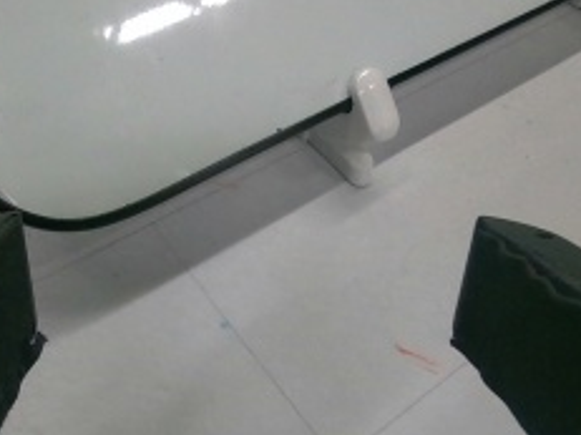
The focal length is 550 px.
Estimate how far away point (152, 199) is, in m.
0.14
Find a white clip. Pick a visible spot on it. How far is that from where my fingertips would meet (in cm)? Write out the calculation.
Where the fingertips would meet: at (238, 273), depth ≈ 10.8 cm
White clip: at (345, 139), depth ≈ 18.2 cm
Ahead = object depth - fingertip depth = 18.2 - 10.8 = 7.4 cm
Right of the fingertips ≈ 3.9 cm
Down from the fingertips ≈ -4.8 cm
Distance = √(ahead² + right² + down²) = √(7.4² + 3.9² + (-4.8)²) = 9.6 cm
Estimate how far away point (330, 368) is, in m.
0.16
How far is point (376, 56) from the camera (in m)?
0.17
